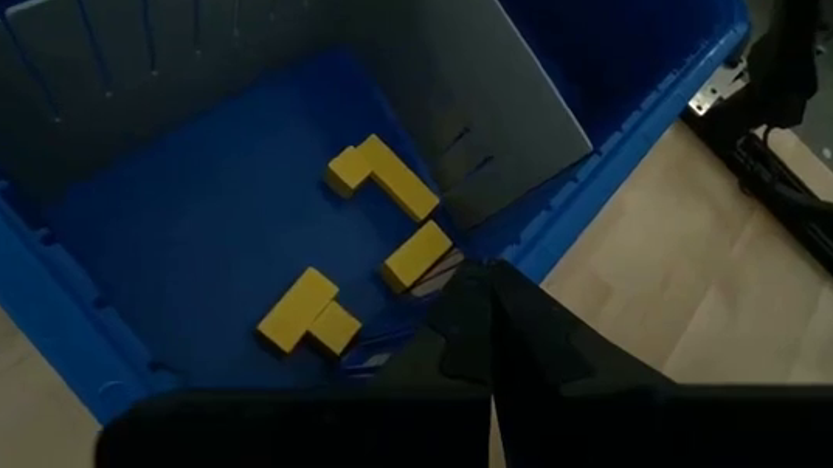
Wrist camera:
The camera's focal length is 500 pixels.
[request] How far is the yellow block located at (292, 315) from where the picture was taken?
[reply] Approx. 36.4 centimeters
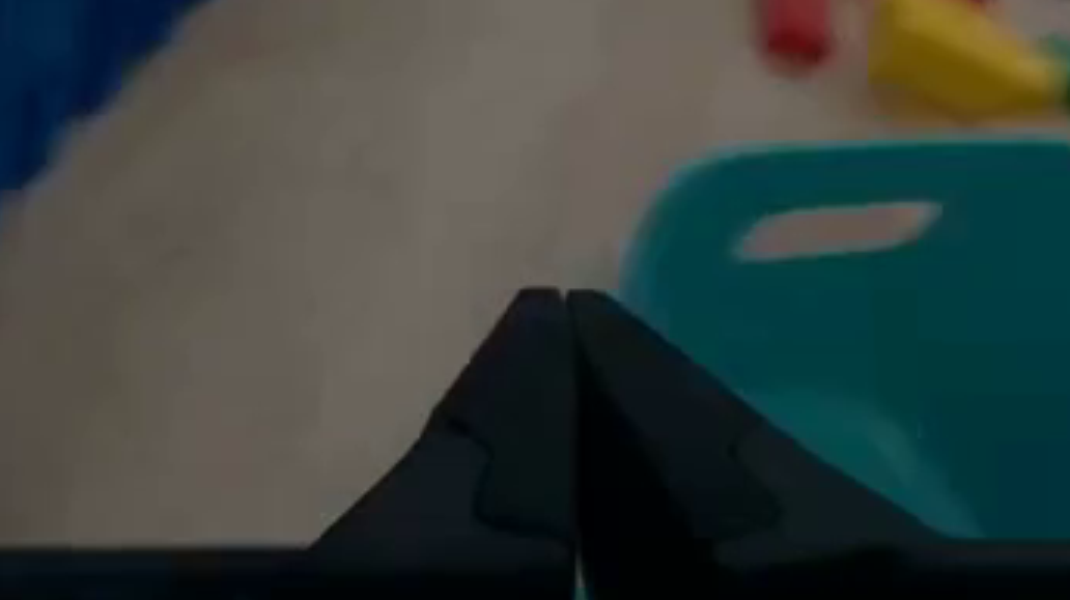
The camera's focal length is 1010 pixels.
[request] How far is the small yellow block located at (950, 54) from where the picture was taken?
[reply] Approx. 44.3 centimeters
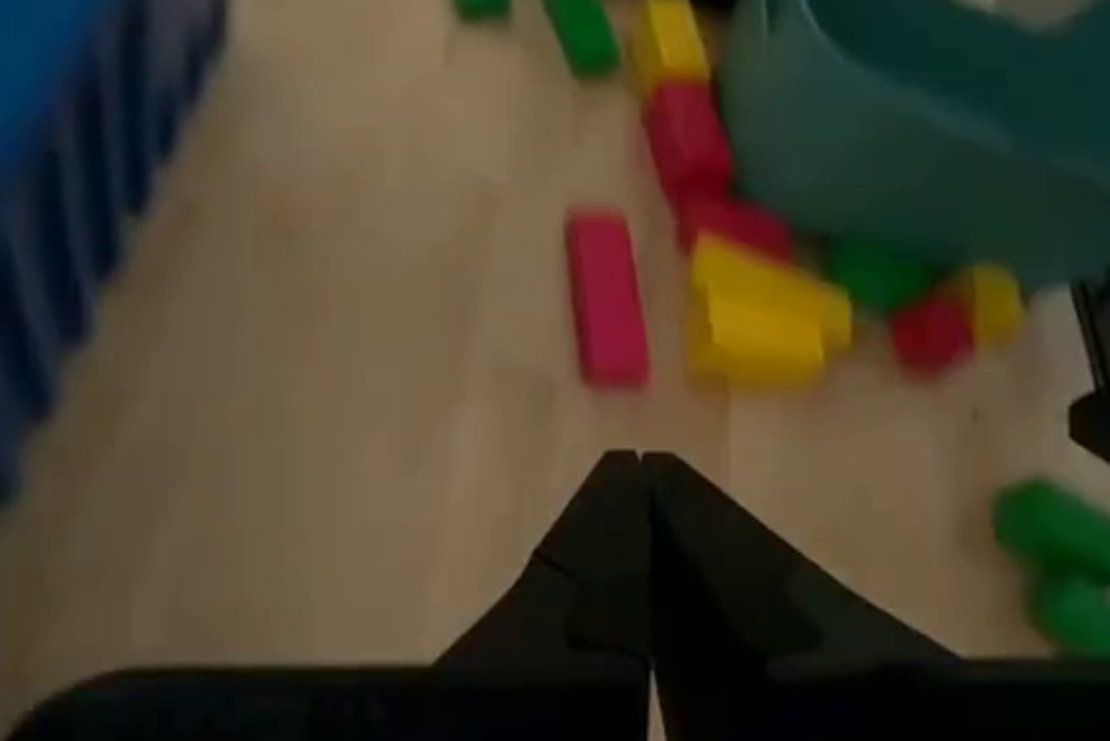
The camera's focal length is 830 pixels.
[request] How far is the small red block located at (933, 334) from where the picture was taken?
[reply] Approx. 44.5 centimeters
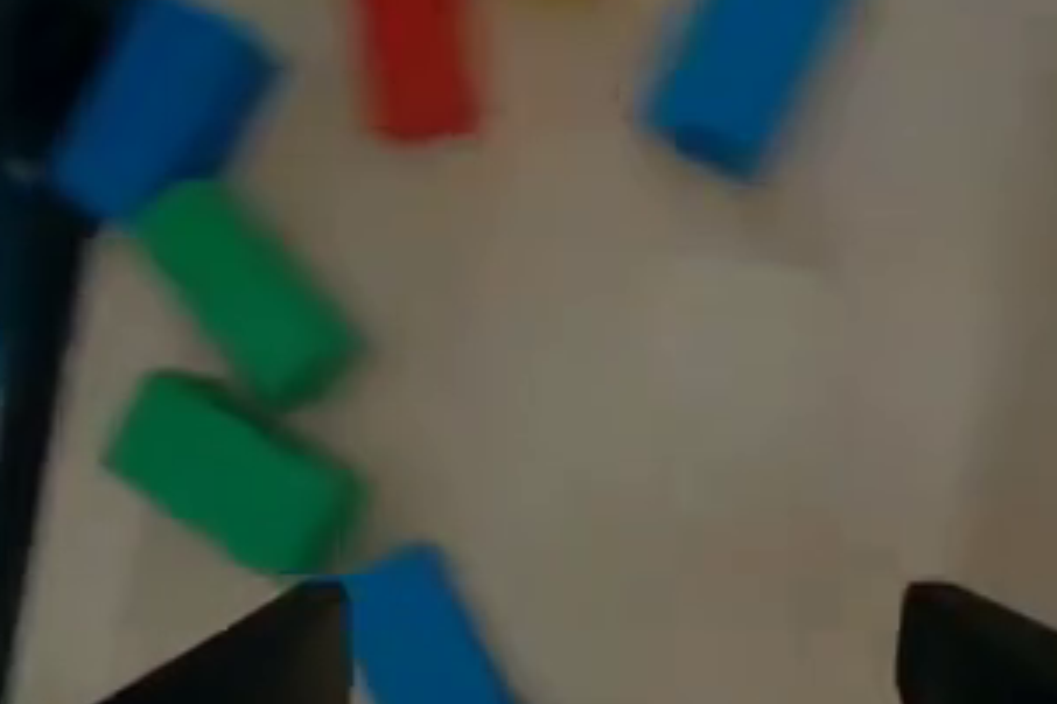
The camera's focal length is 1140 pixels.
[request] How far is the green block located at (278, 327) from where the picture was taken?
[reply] Approx. 28.0 centimeters
